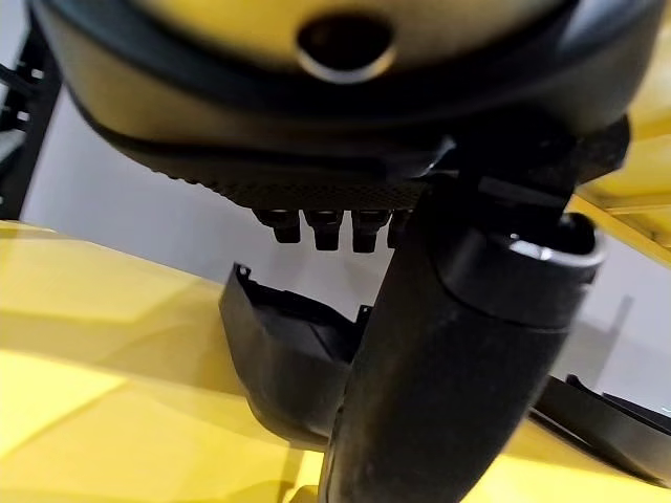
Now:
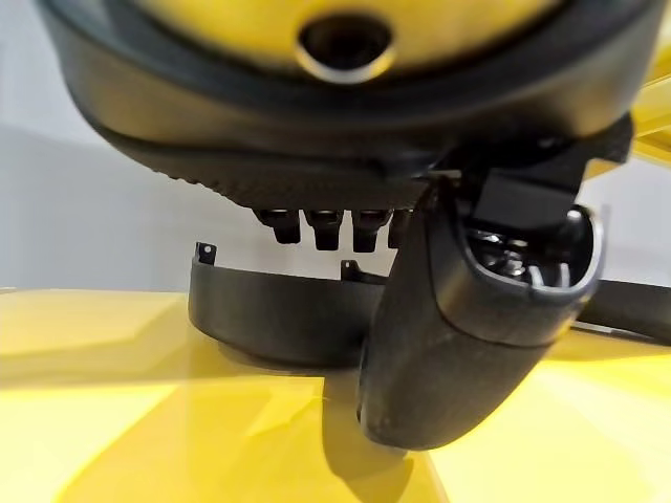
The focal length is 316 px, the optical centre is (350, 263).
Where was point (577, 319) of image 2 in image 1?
[536, 411]
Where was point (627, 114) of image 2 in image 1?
on the gripper
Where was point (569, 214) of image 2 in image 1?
on the gripper
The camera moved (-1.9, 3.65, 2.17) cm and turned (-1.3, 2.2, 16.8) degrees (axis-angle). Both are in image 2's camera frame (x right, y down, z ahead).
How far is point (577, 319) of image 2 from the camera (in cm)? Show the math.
In image 1: (536, 411)
Lens distortion: small
With the camera's turn undone = (536, 411) rotated by (1.3, -2.2, -16.8) degrees = (551, 343)
Parallax in x = 551 - 577 = -26 px
Pixels from centre = 551 - 350 = 201 px
Depth = (focal length * move right - pixels from centre * move ahead) / parallax = (316 * (-1.9) - 201 * 2.17) / (-26) = (-600.4 - 436.17) / (-26) = -1036.57 / (-26) = 39.9 cm
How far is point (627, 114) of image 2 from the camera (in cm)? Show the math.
In image 1: it moves with the camera, so can't triangulate
Depth by eye: about 5.7 cm
